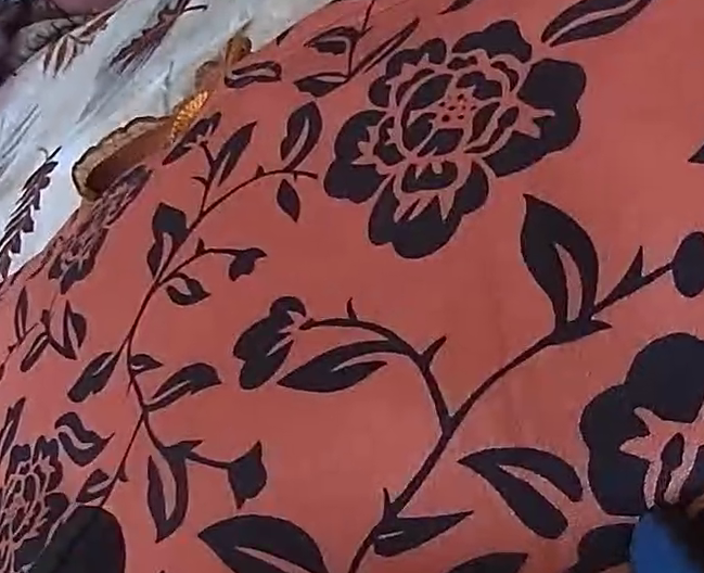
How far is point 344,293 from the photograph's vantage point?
0.173m

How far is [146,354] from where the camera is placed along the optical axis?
216 millimetres

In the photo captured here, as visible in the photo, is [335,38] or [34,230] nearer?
[335,38]

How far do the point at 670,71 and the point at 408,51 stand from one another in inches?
3.79

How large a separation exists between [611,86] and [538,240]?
0.042 m

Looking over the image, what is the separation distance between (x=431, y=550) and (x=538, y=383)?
3.9 centimetres

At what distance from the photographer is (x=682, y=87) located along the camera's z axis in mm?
127

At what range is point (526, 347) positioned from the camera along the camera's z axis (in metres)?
0.132

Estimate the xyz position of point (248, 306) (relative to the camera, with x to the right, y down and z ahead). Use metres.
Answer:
(-0.030, 0.006, 0.195)

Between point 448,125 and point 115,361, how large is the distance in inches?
5.51

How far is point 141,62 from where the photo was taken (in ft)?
1.527

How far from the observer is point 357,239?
18.0 centimetres

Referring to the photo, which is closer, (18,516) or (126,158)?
(18,516)

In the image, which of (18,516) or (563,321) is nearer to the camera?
(563,321)

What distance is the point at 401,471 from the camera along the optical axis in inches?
5.34

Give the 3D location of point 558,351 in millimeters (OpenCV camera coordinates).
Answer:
(40, 13, 127)

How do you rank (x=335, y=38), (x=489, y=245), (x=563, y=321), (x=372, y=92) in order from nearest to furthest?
(x=563, y=321) < (x=489, y=245) < (x=372, y=92) < (x=335, y=38)

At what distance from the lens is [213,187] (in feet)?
0.778

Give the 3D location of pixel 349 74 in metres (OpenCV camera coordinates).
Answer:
(-0.001, -0.073, 0.221)

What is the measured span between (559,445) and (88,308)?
202 mm

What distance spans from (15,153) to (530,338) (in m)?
0.609

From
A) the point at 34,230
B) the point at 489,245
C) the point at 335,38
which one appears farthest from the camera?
the point at 34,230

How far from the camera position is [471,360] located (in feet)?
0.455
